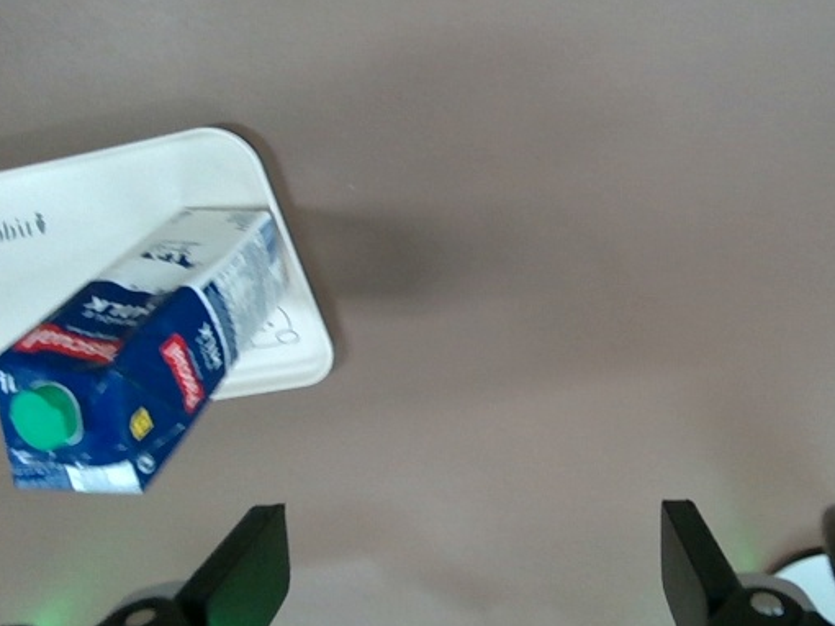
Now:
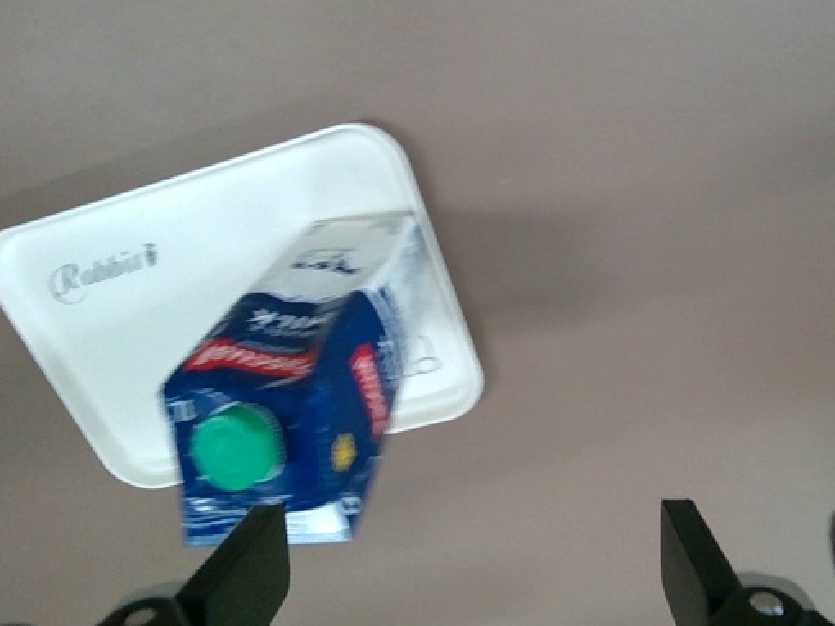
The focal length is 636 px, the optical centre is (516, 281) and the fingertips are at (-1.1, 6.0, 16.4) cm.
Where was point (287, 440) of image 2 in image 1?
[84, 415]
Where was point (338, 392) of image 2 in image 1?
[143, 375]
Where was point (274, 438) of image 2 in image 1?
[73, 413]
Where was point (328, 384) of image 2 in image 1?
[130, 370]
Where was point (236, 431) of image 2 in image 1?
[41, 406]
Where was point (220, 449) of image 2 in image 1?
[29, 418]
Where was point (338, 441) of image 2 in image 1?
[135, 416]
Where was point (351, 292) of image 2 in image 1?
[178, 287]
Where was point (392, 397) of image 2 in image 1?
[218, 373]
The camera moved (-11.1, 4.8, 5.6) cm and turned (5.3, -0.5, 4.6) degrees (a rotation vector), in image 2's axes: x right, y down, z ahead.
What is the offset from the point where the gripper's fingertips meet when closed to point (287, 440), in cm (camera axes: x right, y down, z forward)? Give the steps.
Same point in image 1: (84, 415)
Lens distortion: small
Corrected for the turn = (84, 415) rotated by (-5.3, 0.5, -4.6) degrees = (95, 512)
Parallax in x = 95 - 287 = -192 px
Pixels from centre = 95 - 516 = -421 px
Depth = (focal length × move right - pixels from centre × move ahead) / parallax = (636 × (-11.1) - (-421) × 5.6) / (-192) = (-7059.6 - (-2357.6)) / (-192) = -4702 / (-192) = 24.5 cm
Right of the camera = (x - centre x) × depth / focal length = (287 - 516) × 24.5 / 636 = -8.8 cm
Down from the camera = (y - centre y) × depth / focal length = (440 - 281) × 24.5 / 636 = 6.1 cm
From the fingertips = (right, down, depth) - fingertips = (-8.8, 6.1, 24.5) - (-1.1, 6.0, 16.4) = (-7.7, 0.1, 8.1) cm
Is that point where the fingertips would close? no
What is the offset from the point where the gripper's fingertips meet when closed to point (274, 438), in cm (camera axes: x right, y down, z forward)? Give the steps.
Same point in image 1: (73, 413)
Lens distortion: small
Corrected for the turn = (73, 413) rotated by (-5.3, 0.5, -4.6) degrees = (84, 511)
Parallax in x = 84 - 274 = -190 px
Pixels from centre = 84 - 516 = -432 px
Depth = (focal length × move right - pixels from centre × move ahead) / parallax = (636 × (-11.1) - (-432) × 5.6) / (-190) = (-7059.6 - (-2419.2)) / (-190) = -4640.4 / (-190) = 24.4 cm
Right of the camera = (x - centre x) × depth / focal length = (274 - 516) × 24.4 / 636 = -9.3 cm
Down from the camera = (y - centre y) × depth / focal length = (438 - 281) × 24.4 / 636 = 6.0 cm
From the fingertips = (right, down, depth) - fingertips = (-9.3, 6.0, 24.4) - (-1.1, 6.0, 16.4) = (-8.2, 0.0, 8.0) cm
Is that point where the fingertips would close? no
